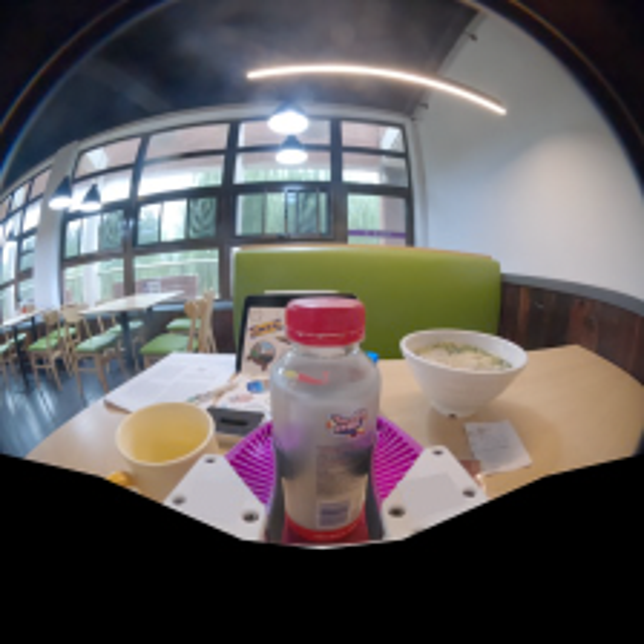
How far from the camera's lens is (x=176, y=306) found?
2538mm

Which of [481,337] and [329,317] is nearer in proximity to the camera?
[329,317]

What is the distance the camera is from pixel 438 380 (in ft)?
0.889

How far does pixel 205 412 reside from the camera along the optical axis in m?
0.189

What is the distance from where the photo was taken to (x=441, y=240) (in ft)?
7.498

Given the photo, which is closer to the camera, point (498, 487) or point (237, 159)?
point (498, 487)

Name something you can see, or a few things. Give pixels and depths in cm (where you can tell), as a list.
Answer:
- green booth seat (375, 283): 104.1 cm
- red-capped water bottle (323, 412)
- yellow cup (165, 438): 18.7 cm

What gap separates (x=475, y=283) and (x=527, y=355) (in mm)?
579

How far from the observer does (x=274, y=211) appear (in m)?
2.699

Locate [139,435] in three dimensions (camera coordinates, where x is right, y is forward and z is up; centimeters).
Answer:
(-16.7, 16.2, -10.4)

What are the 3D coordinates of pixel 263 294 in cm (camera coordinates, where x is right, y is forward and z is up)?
(-13.3, 54.1, 5.7)

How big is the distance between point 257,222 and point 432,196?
201.9cm

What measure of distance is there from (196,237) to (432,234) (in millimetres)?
2713

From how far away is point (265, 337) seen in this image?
0.497 metres

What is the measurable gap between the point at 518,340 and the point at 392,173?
263.1 centimetres

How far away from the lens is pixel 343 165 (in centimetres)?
260.7

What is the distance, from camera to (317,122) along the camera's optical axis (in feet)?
8.004
